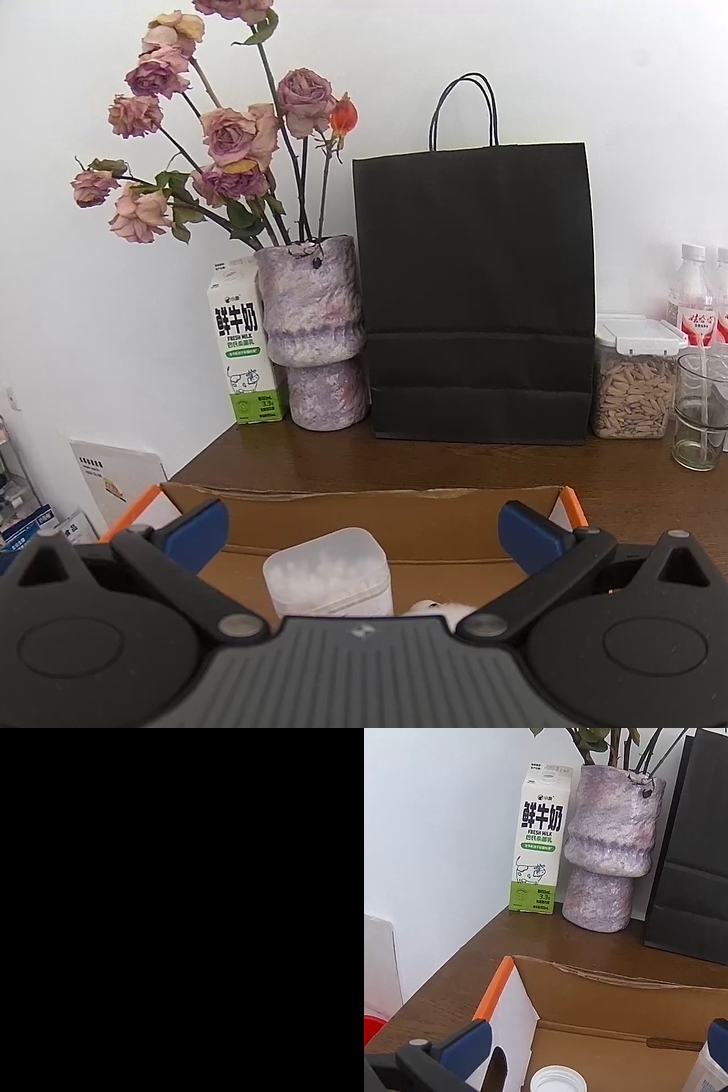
So how far away from us is the spot at [409, 827] in this picture? 69.1 cm
So how far away from us is the open cardboard box at [648, 984] in this picture? 27.5 cm
So how far away from us is the spot at [475, 1043] in this picture? 11.9 cm
So how far away from us is the spot at [593, 849] in this picture? 46.6 cm
So how far away from us is the spot at [575, 974] in this picture? 28.2 cm
